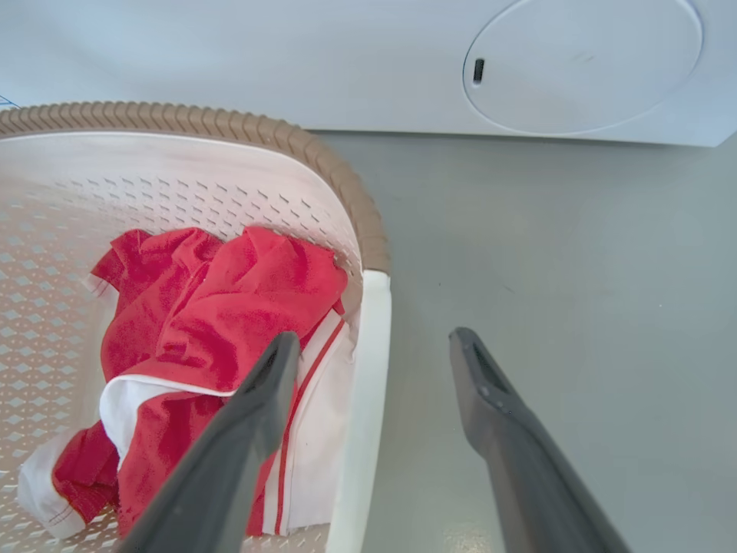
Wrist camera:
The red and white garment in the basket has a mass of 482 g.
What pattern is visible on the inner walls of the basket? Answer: Rows of small perforations
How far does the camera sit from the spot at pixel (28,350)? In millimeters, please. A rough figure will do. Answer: 267
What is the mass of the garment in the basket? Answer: The garment in the basket has a mass of 482 g.
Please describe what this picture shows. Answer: The picture shows a red and white garment lying in a light-colored basket on a grey floor beside a white panel with a round cover, with two dark gripper fingers in the foreground.
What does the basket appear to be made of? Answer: The basket appears to be made of molded plastic.
